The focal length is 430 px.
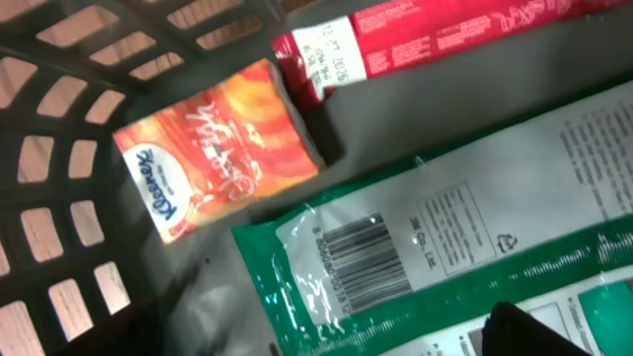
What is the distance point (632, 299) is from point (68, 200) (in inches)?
9.11

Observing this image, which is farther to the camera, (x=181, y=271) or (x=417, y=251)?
(x=181, y=271)

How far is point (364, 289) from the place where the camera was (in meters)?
0.182

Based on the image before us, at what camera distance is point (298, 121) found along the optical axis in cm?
17.4

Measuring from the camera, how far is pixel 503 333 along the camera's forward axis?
0.085 metres

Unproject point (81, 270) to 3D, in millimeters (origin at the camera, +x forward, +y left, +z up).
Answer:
(172, 94, -37)

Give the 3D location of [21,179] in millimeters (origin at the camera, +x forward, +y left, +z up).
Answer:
(154, 106, -1)

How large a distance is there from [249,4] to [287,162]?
6.1cm

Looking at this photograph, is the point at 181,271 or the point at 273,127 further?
the point at 181,271

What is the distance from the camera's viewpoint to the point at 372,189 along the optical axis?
0.184 metres

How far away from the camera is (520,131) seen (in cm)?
17.4

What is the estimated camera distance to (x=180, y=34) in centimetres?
15.9

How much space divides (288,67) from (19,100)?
10.0 centimetres

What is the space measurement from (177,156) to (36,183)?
5.2 centimetres

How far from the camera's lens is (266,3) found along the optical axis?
6.29 inches

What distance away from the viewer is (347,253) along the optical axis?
183 mm

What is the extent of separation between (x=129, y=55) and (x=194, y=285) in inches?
4.23

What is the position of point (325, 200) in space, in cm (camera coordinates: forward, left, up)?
(18.7, -0.4, -1.0)

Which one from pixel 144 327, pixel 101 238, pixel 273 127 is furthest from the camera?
pixel 101 238

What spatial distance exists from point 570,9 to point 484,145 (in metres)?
0.067

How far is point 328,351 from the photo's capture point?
188 mm

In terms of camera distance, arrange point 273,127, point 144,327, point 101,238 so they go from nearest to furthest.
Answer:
point 144,327
point 273,127
point 101,238
